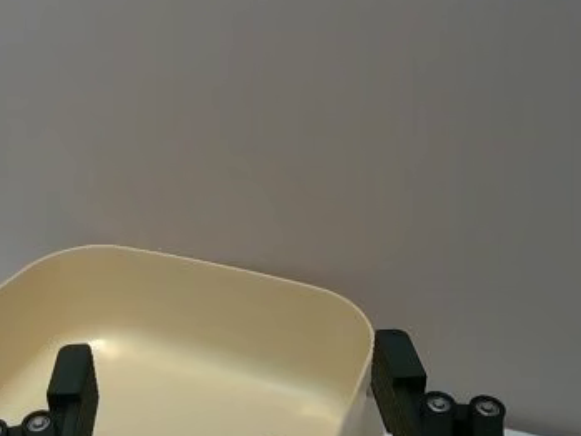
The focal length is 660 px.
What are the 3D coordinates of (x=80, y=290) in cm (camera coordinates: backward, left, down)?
(-46.4, 15.3, 5.3)

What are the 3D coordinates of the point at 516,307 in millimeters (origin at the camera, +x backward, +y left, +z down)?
(-372, -123, 49)

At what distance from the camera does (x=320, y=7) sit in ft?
1.058

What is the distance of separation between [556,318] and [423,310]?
70 millimetres

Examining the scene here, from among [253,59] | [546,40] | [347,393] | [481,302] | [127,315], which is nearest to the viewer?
[546,40]

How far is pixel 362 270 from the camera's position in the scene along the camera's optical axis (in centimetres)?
39.6

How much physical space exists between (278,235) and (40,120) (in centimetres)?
17.7

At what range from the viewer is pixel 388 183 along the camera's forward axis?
1.182 ft

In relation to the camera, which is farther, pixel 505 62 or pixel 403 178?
pixel 403 178

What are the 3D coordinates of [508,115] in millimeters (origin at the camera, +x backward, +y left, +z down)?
(-320, -102, -48)

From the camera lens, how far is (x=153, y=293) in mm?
454

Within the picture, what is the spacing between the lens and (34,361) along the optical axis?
17.53 inches

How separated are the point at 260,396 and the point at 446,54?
0.247m

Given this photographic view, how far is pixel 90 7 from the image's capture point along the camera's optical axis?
0.364 m

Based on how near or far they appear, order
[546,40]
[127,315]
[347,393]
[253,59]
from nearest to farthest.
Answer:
[546,40]
[253,59]
[347,393]
[127,315]

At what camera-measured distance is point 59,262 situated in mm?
449

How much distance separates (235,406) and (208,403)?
0.019 m

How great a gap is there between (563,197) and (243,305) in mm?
200

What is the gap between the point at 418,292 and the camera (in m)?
0.391

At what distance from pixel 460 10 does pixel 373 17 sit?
0.128ft

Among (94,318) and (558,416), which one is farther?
(94,318)

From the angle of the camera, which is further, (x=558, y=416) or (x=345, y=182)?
(x=558, y=416)

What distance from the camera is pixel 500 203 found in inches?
13.57
